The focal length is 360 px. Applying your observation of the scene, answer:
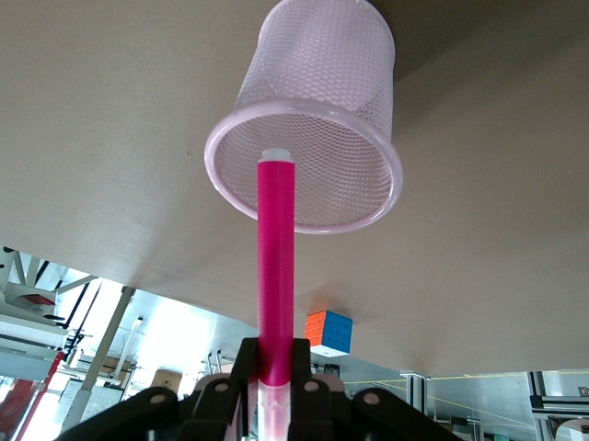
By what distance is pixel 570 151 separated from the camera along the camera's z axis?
0.777 ft

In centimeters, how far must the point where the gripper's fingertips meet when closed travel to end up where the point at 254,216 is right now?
7.2

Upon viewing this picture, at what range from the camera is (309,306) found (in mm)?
611

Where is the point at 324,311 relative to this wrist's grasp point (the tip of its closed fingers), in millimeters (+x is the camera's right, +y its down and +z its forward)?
(57, 89, 453)

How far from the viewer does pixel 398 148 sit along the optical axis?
0.852 feet

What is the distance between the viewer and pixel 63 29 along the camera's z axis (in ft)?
0.711

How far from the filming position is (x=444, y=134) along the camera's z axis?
0.242 metres

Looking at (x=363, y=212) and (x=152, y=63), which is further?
(x=152, y=63)

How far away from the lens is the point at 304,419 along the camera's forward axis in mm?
94

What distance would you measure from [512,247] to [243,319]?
55.9 cm

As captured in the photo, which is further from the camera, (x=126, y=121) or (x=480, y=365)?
(x=480, y=365)

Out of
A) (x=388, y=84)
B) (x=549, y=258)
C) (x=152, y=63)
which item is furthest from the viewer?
(x=549, y=258)

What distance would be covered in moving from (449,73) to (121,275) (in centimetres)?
62.4

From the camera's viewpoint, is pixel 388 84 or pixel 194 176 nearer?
pixel 388 84

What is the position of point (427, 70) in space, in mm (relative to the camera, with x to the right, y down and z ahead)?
(74, -88, 201)

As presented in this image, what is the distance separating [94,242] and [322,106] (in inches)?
19.89

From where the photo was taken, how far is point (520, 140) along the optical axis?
0.773 ft

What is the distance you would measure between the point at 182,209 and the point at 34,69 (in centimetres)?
17.9

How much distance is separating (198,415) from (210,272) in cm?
46.7

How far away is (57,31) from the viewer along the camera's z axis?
21.8cm

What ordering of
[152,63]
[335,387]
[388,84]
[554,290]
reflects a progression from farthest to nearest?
[554,290] > [152,63] > [388,84] > [335,387]

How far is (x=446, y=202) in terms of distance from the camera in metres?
0.306

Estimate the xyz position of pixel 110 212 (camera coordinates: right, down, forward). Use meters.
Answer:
(-0.224, -0.014, 0.427)

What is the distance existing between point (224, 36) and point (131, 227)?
1.063ft

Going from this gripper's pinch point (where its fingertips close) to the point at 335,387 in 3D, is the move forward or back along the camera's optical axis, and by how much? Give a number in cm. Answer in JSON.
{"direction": "back", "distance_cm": 4.1}

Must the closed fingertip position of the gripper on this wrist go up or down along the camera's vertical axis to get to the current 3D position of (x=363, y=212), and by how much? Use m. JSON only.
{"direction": "up", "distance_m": 0.068}

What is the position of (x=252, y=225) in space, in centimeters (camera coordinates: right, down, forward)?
(-5.0, 0.1, 39.9)
